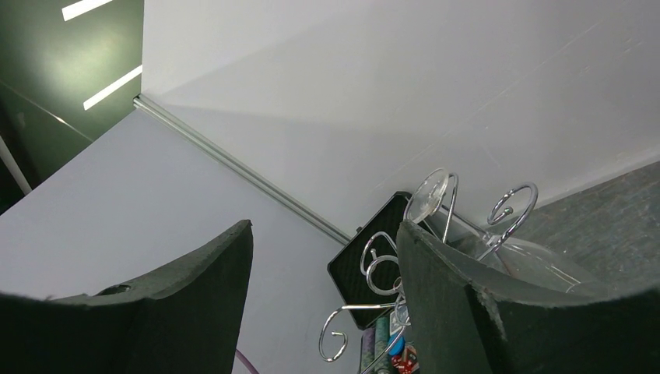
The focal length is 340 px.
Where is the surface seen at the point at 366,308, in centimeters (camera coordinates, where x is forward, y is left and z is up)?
(87.7, -9.9, -31.3)

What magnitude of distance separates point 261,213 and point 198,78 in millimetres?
418

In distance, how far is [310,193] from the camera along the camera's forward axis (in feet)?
3.360

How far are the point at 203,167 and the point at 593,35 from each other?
0.932m

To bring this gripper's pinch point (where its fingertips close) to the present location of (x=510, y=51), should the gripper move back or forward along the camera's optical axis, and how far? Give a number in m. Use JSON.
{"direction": "forward", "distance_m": 0.380}

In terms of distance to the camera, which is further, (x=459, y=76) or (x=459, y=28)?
(x=459, y=76)

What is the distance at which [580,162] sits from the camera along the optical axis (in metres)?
0.612

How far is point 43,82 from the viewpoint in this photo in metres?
1.946

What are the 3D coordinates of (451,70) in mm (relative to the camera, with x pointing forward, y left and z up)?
(588, -217, 206)

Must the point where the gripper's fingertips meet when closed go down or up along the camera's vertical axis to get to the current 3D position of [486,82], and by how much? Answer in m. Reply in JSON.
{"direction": "up", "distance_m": 0.200}

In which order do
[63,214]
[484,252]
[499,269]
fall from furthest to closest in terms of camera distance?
[63,214] → [484,252] → [499,269]

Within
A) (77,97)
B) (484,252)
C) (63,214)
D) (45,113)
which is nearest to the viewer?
(484,252)

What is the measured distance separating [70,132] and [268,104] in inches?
82.93

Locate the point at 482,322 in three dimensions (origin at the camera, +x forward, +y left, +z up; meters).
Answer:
(0.067, -0.031, -0.027)

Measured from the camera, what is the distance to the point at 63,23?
1887mm

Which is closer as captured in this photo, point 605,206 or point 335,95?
point 605,206

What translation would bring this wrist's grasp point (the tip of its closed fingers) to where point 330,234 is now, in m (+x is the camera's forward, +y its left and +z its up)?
(0.955, -0.008, -0.136)

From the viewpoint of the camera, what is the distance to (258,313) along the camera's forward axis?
911 mm

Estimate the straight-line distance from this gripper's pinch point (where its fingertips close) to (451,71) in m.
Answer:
0.540

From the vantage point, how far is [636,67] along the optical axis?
477 mm

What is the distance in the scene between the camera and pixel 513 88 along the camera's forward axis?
568 millimetres

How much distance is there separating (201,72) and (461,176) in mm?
666

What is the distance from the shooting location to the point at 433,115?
0.670 m

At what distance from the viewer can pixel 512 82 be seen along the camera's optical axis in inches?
22.16

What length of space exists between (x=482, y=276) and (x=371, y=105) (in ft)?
2.155

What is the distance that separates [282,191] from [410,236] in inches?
37.70

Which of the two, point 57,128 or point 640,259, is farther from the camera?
point 57,128
